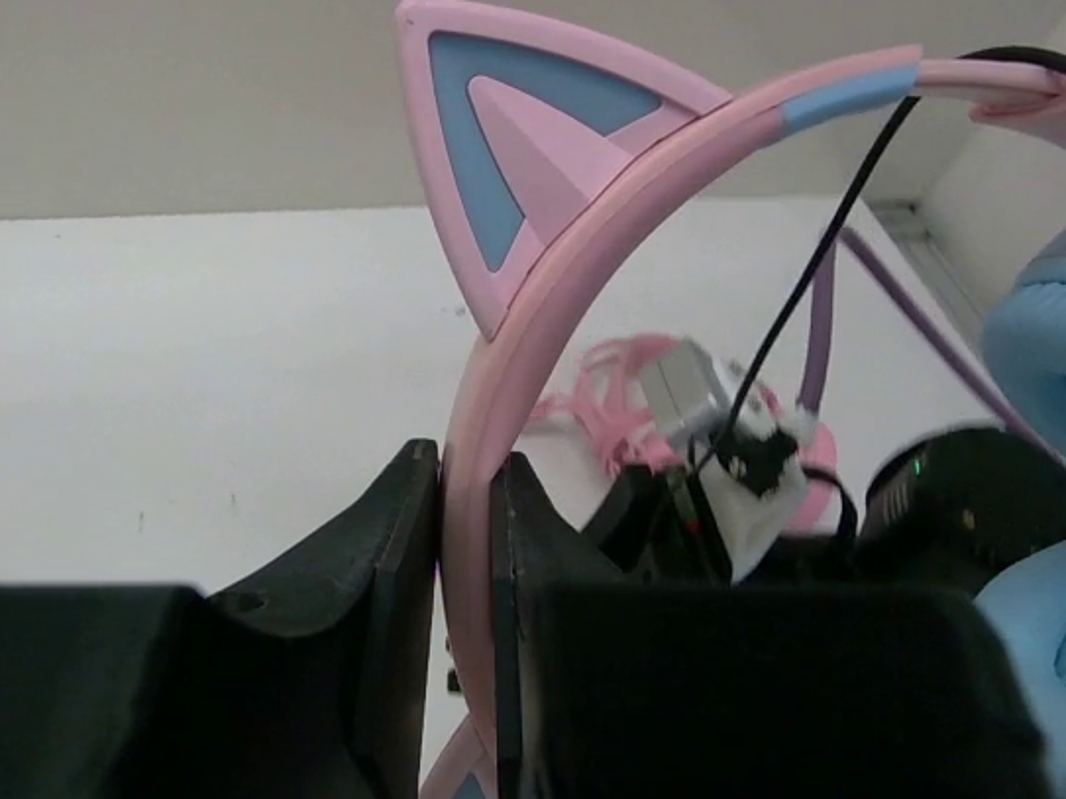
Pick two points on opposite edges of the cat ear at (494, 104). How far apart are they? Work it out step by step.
Real span ≈ 4.0 cm
Edge pixels: (399, 9), (591, 200)
Span in the image = √((591 − 399)² + (200 − 9)²) = 271 px
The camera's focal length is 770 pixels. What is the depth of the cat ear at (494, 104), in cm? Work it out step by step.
Distance from the camera = focal length × real span ÷ span in the image = 770 × 4.0 ÷ 271 = 11.4 cm
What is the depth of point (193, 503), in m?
0.563
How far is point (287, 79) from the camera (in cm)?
64.6
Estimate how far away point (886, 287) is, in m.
0.830
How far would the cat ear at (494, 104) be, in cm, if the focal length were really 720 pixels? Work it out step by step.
Distance from the camera = focal length × real span ÷ span in the image = 720 × 4.0 ÷ 271 = 10.6 cm
